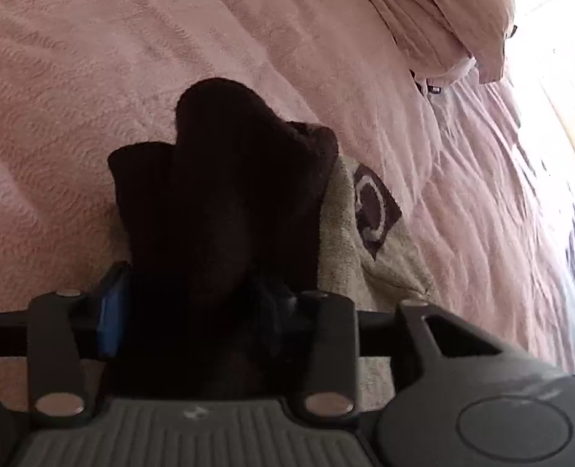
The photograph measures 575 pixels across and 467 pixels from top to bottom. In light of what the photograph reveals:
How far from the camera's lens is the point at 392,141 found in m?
0.497

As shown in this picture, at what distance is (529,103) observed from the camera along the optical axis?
1167mm

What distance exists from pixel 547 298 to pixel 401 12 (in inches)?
21.66

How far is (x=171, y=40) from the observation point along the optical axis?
11.35 inches

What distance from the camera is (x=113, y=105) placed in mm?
229

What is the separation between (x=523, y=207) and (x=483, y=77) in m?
0.277

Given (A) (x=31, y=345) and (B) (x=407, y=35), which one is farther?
(B) (x=407, y=35)

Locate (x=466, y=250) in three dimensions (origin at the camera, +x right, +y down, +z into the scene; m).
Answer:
(0.217, 0.026, 0.529)

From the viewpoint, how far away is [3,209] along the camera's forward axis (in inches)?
6.57

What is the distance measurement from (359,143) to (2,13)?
0.341 m

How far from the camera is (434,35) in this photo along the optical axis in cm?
62.7

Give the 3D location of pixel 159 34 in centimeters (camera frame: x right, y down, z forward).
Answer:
(-8.4, -13.4, 28.2)

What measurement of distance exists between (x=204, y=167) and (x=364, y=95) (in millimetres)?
384

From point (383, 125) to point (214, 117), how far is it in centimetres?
38.6

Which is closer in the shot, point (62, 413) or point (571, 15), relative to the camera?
point (62, 413)

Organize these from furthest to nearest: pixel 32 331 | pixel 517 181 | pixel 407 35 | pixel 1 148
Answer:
pixel 517 181 → pixel 407 35 → pixel 1 148 → pixel 32 331

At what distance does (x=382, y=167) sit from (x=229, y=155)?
1.127 feet

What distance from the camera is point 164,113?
0.255m

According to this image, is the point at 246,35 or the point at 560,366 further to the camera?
the point at 560,366

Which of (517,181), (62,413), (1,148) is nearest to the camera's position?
(62,413)

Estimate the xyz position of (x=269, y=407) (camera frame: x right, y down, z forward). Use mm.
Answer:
(-2, 27, 67)

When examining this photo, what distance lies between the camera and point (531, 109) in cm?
116.7

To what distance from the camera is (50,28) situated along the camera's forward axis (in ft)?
0.707
